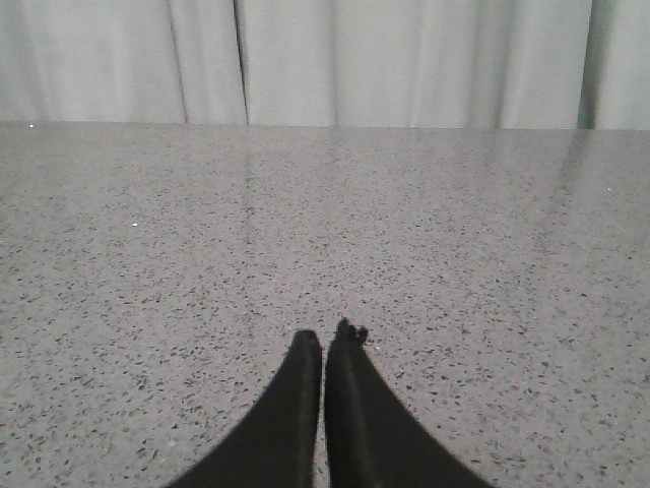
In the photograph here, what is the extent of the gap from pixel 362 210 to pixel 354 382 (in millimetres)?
300

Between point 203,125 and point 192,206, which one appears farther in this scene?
point 203,125

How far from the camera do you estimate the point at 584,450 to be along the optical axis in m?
0.190

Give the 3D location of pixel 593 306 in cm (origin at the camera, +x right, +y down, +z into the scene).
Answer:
(14.6, 4.5, 27.5)

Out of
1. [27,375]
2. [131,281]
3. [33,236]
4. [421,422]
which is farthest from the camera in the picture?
[33,236]

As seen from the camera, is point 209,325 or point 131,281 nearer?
point 209,325

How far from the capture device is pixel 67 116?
0.591 meters

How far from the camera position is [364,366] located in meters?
0.095

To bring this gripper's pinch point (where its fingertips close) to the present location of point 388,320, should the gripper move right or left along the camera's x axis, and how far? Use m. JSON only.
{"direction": "right", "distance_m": 0.033}

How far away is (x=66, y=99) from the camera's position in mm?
580

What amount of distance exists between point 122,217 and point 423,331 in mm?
236

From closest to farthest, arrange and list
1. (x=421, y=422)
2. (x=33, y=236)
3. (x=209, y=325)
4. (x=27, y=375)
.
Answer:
(x=421, y=422)
(x=27, y=375)
(x=209, y=325)
(x=33, y=236)

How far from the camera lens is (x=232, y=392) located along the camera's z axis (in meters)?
0.213

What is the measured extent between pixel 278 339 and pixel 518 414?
0.111 meters

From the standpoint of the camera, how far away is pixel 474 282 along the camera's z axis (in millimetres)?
295

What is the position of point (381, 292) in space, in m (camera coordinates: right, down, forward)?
(0.031, 0.039, 0.283)

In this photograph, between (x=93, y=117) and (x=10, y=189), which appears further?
(x=93, y=117)

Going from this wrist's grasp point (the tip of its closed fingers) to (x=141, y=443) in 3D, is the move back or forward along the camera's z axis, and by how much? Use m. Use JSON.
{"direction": "forward", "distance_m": 0.073}

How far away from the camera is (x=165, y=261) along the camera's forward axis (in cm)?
31.2

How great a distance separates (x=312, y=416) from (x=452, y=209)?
1.079 ft

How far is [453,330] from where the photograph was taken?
0.832 ft

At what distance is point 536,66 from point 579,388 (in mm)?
451

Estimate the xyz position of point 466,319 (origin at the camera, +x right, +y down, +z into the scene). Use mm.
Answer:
(73, 50, 262)

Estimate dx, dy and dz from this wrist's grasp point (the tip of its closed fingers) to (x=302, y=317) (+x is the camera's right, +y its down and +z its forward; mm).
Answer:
(-12, 16, 145)

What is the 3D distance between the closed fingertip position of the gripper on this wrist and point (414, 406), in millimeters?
108

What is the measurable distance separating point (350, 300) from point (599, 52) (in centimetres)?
50.1

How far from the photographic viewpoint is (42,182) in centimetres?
42.7
